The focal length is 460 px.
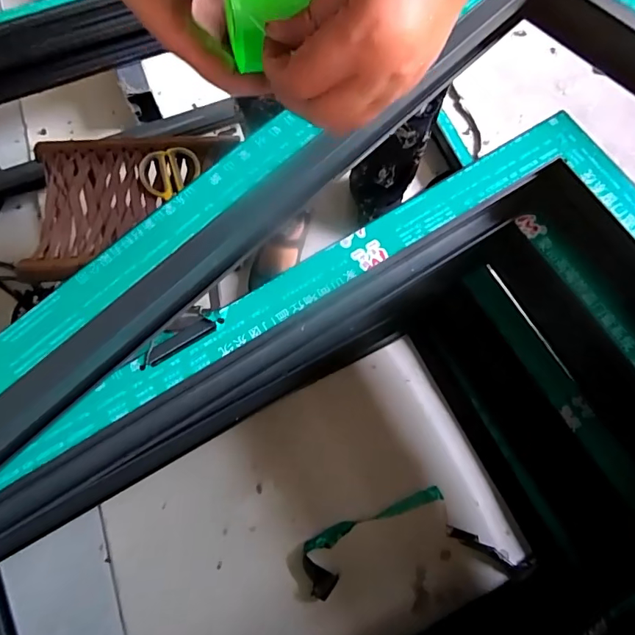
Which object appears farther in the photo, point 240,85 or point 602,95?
point 602,95

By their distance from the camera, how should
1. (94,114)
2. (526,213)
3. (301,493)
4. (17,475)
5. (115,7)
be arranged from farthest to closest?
(94,114)
(115,7)
(301,493)
(526,213)
(17,475)

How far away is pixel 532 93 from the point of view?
1129 millimetres

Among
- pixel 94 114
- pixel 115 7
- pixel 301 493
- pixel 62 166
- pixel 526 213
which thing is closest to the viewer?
pixel 526 213

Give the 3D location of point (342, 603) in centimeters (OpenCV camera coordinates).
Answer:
(4.1, 47.2, 76.2)

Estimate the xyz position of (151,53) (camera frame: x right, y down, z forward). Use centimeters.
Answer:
(-36.1, -57.6, 100.8)

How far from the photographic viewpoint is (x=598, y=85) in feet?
3.628

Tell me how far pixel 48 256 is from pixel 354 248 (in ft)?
1.584

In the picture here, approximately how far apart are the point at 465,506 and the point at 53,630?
2.359ft

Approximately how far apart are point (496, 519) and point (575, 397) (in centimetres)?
30.6

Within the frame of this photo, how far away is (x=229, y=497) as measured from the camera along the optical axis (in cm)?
83.0

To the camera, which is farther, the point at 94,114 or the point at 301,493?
the point at 94,114

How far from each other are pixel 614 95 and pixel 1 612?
1616mm

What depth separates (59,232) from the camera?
69.9 centimetres

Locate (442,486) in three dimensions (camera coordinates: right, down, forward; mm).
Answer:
(223, 301, 824)

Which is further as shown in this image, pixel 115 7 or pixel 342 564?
pixel 115 7

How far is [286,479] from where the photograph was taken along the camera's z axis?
845 millimetres

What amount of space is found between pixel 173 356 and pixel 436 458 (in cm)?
57.9

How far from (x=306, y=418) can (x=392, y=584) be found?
31.5 cm

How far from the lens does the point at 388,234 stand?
47.4cm

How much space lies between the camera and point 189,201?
1.347 feet

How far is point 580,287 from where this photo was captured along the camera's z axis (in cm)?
53.0

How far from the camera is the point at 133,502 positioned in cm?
82.8
